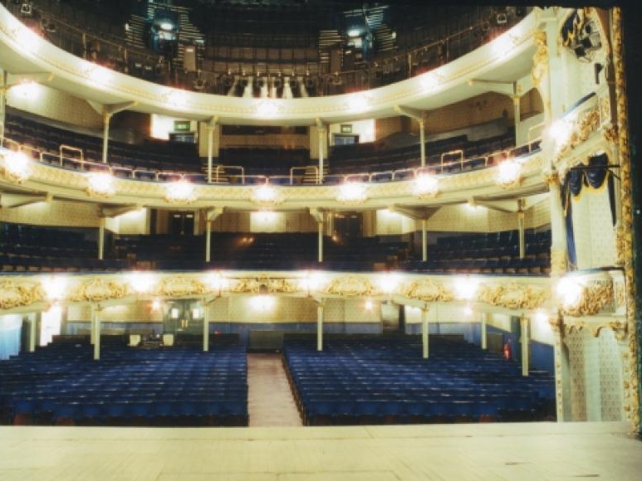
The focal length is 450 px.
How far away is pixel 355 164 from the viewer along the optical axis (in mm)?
22467

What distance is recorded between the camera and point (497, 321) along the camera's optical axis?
66.6 feet

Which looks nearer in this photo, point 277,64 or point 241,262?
point 241,262

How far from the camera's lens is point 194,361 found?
15.2m

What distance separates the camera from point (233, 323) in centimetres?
2219

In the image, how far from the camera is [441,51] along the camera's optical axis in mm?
18981

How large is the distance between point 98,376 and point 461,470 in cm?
1172

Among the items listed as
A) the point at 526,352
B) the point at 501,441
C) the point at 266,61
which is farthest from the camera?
the point at 266,61

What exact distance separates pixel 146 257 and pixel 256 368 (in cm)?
695

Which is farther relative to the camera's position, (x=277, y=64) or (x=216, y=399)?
(x=277, y=64)

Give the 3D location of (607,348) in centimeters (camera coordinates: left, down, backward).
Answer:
(-648, 246, -1048)

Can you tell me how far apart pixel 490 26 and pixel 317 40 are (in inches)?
385

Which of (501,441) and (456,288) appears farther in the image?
(456,288)

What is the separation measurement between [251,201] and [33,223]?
934 centimetres

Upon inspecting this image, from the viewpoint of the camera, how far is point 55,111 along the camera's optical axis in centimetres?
1942

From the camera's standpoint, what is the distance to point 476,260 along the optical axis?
630 inches

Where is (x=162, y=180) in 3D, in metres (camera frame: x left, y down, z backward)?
(6.81, -2.58, -18.77)

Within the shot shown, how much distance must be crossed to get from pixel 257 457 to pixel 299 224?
19.8 m

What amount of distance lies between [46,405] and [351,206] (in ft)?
43.0

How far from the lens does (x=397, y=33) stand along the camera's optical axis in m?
23.0

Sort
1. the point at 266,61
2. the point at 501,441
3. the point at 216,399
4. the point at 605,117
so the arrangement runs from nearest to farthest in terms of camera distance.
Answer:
the point at 501,441
the point at 605,117
the point at 216,399
the point at 266,61

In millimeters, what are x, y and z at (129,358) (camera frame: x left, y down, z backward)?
(6876, 4255, -15688)

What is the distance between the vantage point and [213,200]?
18.9 meters
